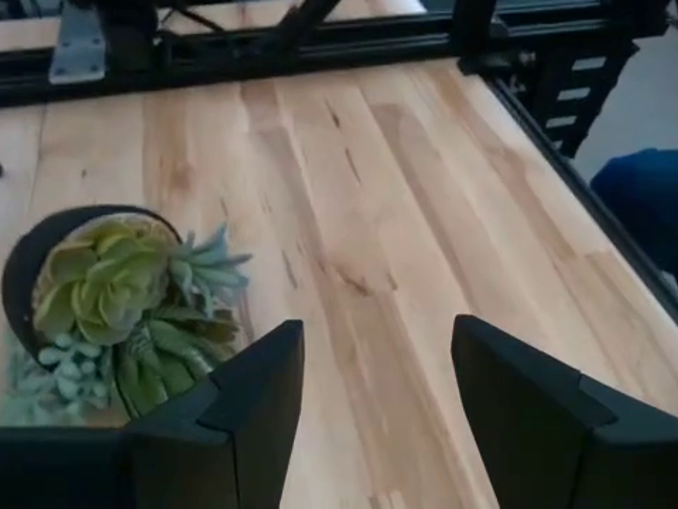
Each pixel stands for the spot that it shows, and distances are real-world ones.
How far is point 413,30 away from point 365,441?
478mm

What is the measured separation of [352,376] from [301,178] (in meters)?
0.187

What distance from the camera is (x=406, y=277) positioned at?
0.342 meters

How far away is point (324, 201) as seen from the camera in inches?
15.25

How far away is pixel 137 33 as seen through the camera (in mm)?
436

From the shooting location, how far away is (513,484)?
0.254 ft

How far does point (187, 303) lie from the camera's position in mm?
264

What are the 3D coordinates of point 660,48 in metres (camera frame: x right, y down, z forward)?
(1.494, -0.955, 2.105)

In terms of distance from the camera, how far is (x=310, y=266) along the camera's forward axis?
0.345m

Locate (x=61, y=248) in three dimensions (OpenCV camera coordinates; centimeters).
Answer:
(-13.2, -0.3, 21.8)

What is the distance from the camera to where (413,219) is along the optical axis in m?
0.378

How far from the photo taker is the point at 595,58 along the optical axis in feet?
1.894

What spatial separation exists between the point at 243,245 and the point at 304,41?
0.264m

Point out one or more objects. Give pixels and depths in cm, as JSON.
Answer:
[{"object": "plant", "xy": [113, 306], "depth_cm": 23.5}]

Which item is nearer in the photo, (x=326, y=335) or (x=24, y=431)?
(x=24, y=431)

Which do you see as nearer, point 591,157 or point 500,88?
point 500,88

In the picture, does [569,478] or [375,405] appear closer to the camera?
[569,478]

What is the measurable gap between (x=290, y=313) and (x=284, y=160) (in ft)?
0.529
